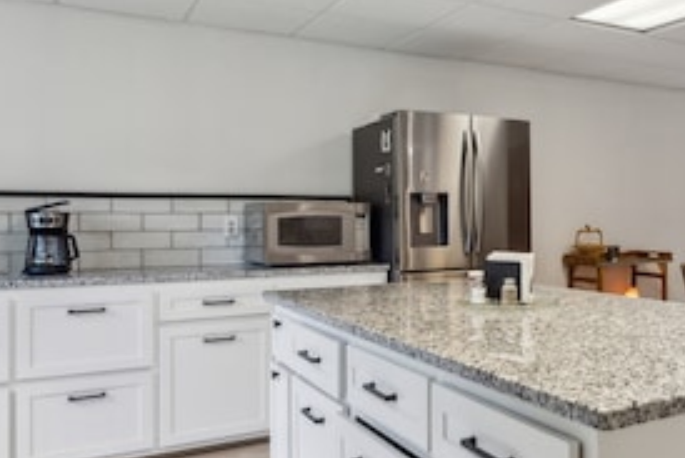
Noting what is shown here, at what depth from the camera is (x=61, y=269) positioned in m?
3.80

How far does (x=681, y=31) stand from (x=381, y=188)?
203 centimetres

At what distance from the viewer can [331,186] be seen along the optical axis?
4703mm

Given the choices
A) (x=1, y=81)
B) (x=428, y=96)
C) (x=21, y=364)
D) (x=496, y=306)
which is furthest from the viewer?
(x=428, y=96)

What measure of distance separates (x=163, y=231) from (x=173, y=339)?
858 mm

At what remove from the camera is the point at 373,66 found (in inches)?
188

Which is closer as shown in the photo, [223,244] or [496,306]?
[496,306]

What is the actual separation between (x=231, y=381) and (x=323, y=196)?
1.40 meters

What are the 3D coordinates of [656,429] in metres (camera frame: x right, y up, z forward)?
(0.48, -0.31, 1.01)

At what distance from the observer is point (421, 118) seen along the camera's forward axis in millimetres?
4087

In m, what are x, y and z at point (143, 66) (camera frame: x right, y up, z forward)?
(-1.05, 0.91, 4.35)

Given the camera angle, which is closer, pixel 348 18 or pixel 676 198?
pixel 348 18

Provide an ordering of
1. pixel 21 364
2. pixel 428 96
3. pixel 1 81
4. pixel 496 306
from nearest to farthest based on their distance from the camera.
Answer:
1. pixel 496 306
2. pixel 21 364
3. pixel 1 81
4. pixel 428 96

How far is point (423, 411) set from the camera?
1449 mm

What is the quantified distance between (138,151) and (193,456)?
1.71m

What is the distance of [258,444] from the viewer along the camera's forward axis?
12.8 feet

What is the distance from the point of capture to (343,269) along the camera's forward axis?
410 cm

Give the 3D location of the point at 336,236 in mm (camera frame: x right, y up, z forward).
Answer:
(-5, -46, 4220)

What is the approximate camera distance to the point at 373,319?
6.13 ft

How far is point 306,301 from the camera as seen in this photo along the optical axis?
2.33m

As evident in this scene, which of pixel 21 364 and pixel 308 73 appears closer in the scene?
pixel 21 364

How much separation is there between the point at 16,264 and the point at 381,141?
200 centimetres

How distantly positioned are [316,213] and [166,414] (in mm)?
1286
